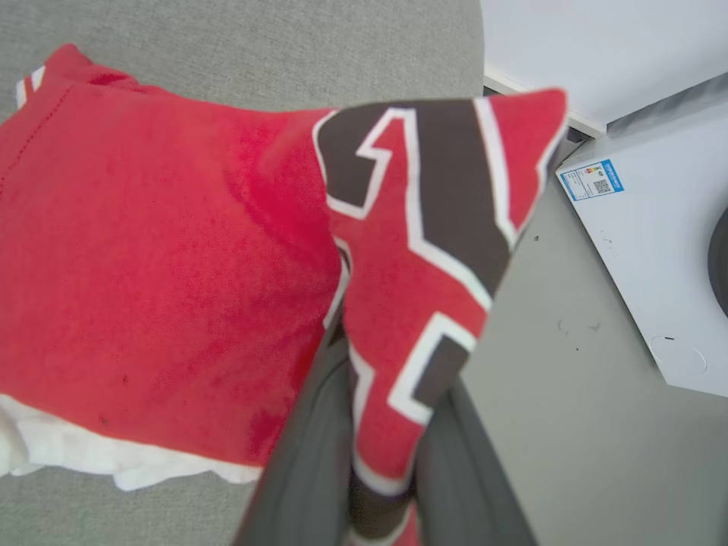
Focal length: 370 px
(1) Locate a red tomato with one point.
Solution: I don't see any red tomato in this image.
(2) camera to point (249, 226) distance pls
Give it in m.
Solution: I'd estimate 0.128 m.
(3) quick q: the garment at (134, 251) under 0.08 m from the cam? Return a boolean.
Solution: False
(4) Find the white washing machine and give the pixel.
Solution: (726, 251)
